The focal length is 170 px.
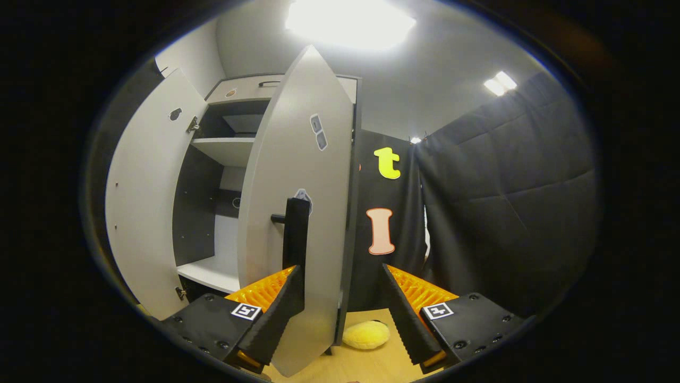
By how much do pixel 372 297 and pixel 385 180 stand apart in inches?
32.12

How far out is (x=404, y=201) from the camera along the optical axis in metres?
1.008

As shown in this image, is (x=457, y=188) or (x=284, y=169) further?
(x=457, y=188)

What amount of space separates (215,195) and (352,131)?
2.103 feet

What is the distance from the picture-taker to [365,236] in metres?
0.877

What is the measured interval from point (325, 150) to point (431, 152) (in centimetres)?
95.2

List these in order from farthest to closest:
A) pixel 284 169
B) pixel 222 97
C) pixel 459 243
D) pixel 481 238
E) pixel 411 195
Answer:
pixel 411 195, pixel 459 243, pixel 481 238, pixel 222 97, pixel 284 169

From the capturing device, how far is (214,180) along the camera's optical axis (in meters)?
0.588

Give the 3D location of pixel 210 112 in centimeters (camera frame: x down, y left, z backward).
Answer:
(-36.1, 50.3, -42.9)

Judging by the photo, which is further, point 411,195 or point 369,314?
point 411,195

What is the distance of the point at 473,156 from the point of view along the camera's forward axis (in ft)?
2.132

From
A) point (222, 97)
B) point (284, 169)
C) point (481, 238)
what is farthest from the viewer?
point (481, 238)

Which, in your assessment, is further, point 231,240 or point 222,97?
point 231,240

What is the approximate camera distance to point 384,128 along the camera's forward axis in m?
1.276

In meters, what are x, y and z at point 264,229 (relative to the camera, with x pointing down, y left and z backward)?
(0.040, 0.078, -0.159)

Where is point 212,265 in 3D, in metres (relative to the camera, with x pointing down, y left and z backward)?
(0.292, 0.468, -0.436)

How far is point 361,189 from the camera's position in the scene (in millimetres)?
950

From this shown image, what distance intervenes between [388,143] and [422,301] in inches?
47.43

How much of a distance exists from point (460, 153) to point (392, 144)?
520 mm

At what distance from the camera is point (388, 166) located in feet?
3.491

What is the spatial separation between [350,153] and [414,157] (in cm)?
91.3

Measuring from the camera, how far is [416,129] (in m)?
1.258

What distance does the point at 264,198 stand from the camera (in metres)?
0.161
